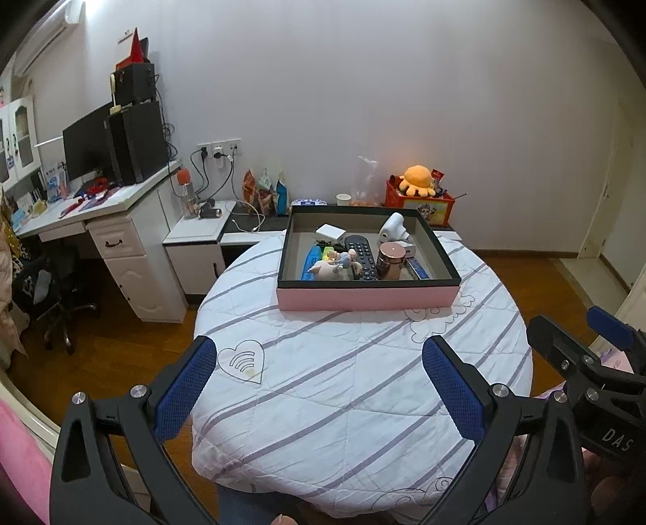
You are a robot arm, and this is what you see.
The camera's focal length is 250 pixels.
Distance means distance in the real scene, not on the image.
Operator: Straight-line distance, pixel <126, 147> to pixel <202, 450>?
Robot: They're about 115.3 cm apart.
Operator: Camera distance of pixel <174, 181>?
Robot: Depth: 107.7 cm.
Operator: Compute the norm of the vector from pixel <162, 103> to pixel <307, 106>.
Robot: Estimated: 79.0 cm.
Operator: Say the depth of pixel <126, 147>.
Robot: About 75.6 cm.
